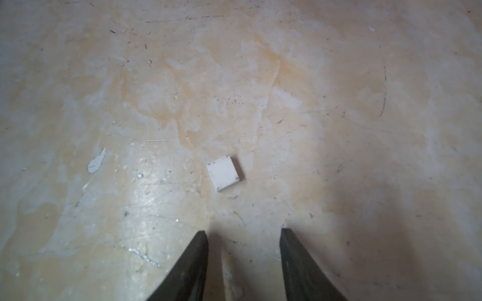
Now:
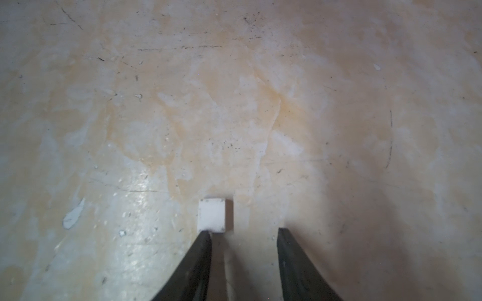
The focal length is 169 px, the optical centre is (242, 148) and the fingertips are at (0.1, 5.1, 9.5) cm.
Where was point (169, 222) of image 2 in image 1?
[180, 166]
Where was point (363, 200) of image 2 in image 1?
[358, 144]
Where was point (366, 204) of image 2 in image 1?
[361, 147]
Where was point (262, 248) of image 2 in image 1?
[266, 186]
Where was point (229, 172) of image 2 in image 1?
[234, 124]
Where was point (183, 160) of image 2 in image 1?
[192, 115]
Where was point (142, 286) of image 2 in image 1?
[160, 217]
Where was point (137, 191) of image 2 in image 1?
[151, 141]
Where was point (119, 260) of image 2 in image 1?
[138, 197]
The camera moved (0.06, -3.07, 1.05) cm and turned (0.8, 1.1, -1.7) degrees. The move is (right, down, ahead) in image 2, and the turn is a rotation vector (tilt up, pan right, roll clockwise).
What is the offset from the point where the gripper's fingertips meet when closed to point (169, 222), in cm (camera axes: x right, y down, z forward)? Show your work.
In image 1: (180, 166)
Lens distortion: small
Corrected for the turn = (180, 166) rotated by (-0.8, -1.1, 1.7) degrees = (176, 167)
Parallax in y = 167 − 222 = -55 px
Pixels from centre = 167 − 148 = 19 px
Depth = (focal length × move down − pixels from centre × move ahead) ÷ parallax = (169 × (-3.07) − 19 × 1.05) ÷ (-55) = (-518.83 − 19.95) ÷ (-55) = -538.78 ÷ (-55) = 9.8 cm
Right of the camera ≈ -4.3 cm
Down from the camera ≈ 4.0 cm
From the fingertips = (right, down, depth) − fingertips = (-4.3, 4.0, 9.8) − (0.1, 5.1, 9.5) = (-4.4, -1.1, 0.3) cm
Would the fingertips close on that exact spot? maybe
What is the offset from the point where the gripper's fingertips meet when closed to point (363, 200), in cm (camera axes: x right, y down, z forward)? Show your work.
In image 1: (358, 144)
Lens distortion: small
Corrected for the turn = (358, 144) rotated by (-0.8, -1.1, 1.7) degrees = (353, 150)
Parallax in y = 150 − 200 = -50 px
Pixels from centre = 150 − 148 = 2 px
Depth = (focal length × move down − pixels from centre × move ahead) ÷ parallax = (169 × (-3.07) − 2 × 1.05) ÷ (-50) = (-518.83 − 2.1) ÷ (-50) = -520.93 ÷ (-50) = 10.4 cm
Right of the camera ≈ 7.4 cm
Down from the camera ≈ 3.0 cm
From the fingertips = (right, down, depth) − fingertips = (7.4, 3.0, 10.4) − (0.1, 5.1, 9.5) = (7.3, -2.1, 0.9) cm
Would the fingertips close on that exact spot? no
